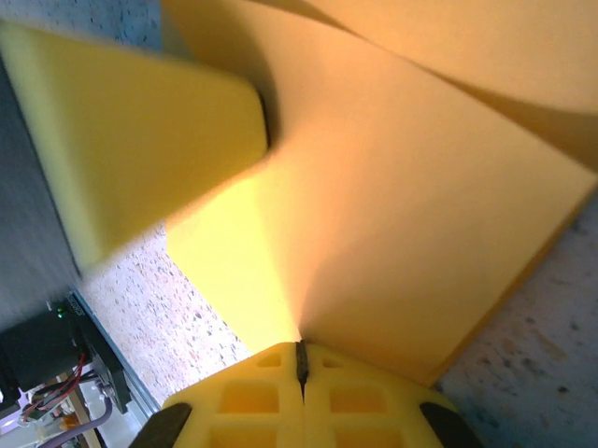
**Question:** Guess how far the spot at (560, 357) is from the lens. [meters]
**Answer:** I'd say 0.049 meters.

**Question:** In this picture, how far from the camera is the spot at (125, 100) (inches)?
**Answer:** 2.0 inches from the camera.

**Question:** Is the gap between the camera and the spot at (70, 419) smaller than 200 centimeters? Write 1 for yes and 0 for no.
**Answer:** 1

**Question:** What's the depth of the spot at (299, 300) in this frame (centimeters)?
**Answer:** Somewhere near 8.8 centimeters.

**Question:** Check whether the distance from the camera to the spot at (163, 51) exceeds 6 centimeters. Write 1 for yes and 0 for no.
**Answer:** 1

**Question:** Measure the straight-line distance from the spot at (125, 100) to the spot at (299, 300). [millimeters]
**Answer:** Approximately 57 millimeters.

